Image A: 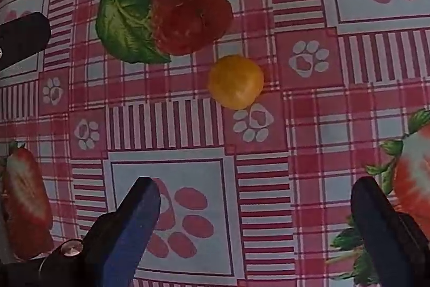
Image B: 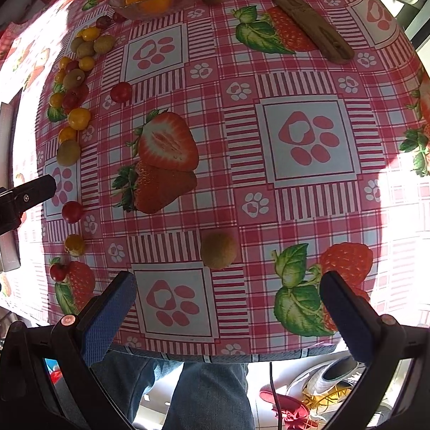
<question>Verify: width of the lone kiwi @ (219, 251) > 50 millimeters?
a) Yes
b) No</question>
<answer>b</answer>
